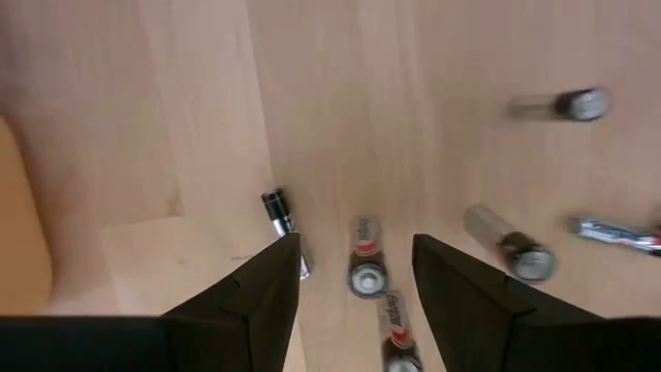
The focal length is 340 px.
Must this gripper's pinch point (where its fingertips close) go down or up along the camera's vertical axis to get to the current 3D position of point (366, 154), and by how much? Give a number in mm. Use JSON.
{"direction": "up", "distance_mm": 35}

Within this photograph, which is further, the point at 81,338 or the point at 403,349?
the point at 403,349

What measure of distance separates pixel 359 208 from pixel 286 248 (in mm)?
70

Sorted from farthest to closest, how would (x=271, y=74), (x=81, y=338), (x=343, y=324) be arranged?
(x=343, y=324)
(x=271, y=74)
(x=81, y=338)

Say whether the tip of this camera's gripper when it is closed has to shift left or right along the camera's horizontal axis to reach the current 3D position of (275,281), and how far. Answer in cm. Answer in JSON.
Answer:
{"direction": "left", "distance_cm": 2.2}

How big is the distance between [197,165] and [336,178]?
0.211 ft

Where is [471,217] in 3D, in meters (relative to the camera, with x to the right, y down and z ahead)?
(0.061, 0.012, 0.148)

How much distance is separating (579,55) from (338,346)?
6.68 inches

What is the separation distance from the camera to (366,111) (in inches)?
5.72

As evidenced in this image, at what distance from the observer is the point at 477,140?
145mm

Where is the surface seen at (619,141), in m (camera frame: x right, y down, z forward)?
(0.122, -0.021, 0.141)

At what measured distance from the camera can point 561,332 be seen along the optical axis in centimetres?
4.9

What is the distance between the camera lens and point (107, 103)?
0.496 ft

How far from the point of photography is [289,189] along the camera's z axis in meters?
0.154

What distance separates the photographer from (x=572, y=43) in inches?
5.31

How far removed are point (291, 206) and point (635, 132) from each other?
151mm

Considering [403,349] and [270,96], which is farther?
[270,96]

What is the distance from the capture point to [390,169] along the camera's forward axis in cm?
15.0

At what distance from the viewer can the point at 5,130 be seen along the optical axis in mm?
149

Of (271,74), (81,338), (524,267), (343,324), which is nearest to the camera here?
(81,338)

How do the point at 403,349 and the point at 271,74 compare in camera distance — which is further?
the point at 271,74

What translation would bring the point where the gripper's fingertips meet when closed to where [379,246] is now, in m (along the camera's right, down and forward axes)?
(0.012, 0.007, 0.047)

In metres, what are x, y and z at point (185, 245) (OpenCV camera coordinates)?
(-0.072, 0.027, 0.163)

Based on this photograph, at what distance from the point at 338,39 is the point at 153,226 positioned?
123mm

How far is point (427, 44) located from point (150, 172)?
137mm

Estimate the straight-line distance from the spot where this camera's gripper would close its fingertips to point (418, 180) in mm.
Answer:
54

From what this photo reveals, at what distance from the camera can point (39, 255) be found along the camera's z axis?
161 millimetres
